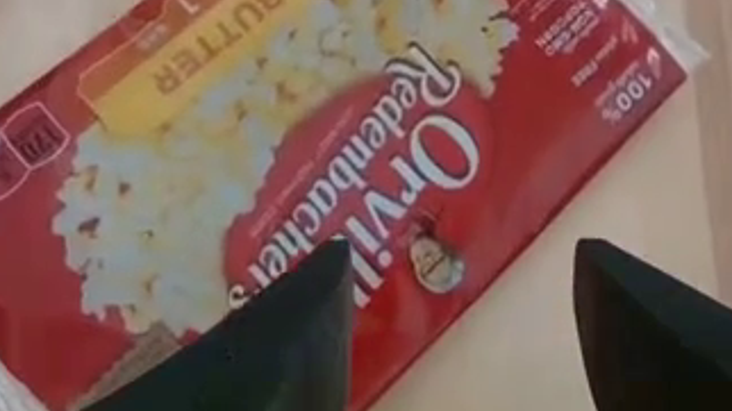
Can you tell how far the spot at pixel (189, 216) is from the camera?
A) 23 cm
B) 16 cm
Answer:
B
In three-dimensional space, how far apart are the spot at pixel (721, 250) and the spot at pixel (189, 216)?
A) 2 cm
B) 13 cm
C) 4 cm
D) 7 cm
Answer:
B
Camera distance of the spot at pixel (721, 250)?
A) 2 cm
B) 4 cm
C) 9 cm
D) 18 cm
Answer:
D
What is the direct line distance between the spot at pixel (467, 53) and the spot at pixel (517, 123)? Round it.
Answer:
2 cm.
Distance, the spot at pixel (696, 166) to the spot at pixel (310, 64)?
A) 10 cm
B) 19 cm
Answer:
A
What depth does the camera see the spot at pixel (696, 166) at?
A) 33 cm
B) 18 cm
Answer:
B
